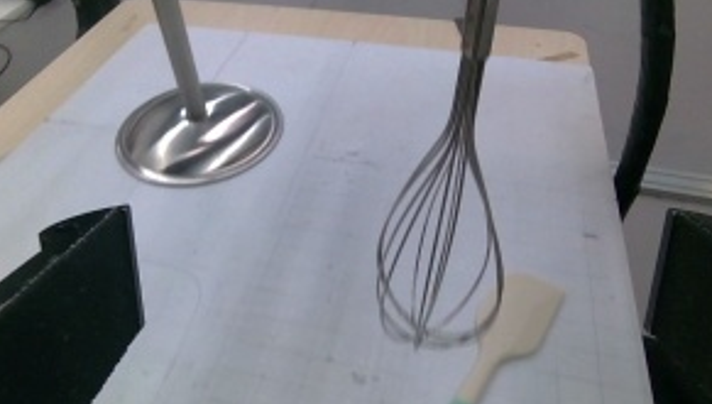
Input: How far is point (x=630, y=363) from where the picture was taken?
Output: About 12.4 in
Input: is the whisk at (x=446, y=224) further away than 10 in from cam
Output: Yes
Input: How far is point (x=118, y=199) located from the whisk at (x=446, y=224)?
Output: About 10.1 in
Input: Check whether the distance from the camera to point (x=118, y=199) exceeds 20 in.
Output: No
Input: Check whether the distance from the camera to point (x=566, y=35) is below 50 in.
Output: Yes
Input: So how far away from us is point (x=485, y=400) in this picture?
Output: About 11.8 in
